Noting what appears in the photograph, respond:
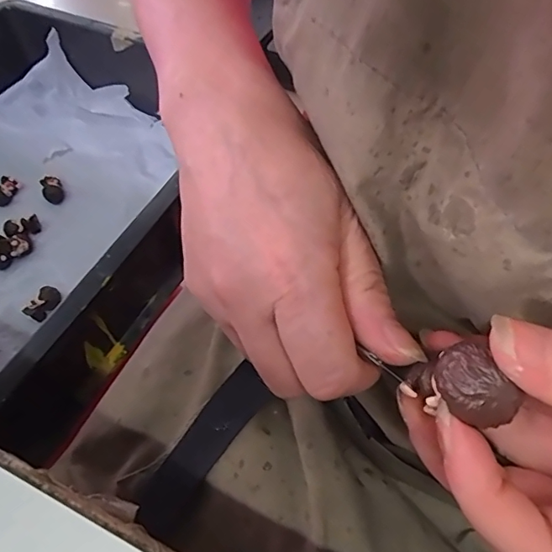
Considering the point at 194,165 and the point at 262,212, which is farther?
the point at 194,165

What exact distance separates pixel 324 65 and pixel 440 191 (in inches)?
2.20

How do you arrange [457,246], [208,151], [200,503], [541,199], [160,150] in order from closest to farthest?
[541,199]
[457,246]
[208,151]
[200,503]
[160,150]

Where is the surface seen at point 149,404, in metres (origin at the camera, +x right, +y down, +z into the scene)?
(-0.074, 0.075, 0.280)

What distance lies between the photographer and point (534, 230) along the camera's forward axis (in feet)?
0.436

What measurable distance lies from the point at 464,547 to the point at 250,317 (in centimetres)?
18.2

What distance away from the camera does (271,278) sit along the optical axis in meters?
0.163

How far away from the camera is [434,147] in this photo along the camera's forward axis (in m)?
0.161

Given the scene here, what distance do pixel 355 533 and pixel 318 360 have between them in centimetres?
9.9

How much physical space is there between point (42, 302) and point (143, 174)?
8.38 inches

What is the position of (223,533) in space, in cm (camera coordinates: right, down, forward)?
(-2.4, 11.6, 21.6)

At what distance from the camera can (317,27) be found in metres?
0.158

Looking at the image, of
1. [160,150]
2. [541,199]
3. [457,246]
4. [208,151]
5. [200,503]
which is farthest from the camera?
[160,150]

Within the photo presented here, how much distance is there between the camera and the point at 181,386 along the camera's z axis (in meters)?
0.285

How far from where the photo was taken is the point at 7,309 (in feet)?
1.732

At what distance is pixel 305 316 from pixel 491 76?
0.287ft

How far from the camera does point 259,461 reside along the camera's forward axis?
0.231 m

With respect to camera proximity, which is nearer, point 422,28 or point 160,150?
point 422,28

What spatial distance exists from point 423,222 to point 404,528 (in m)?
0.144

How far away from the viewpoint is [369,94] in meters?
0.150

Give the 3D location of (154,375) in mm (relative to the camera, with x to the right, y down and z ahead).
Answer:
(-74, 61, 293)

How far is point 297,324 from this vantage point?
0.534 feet

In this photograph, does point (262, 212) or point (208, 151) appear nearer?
point (262, 212)
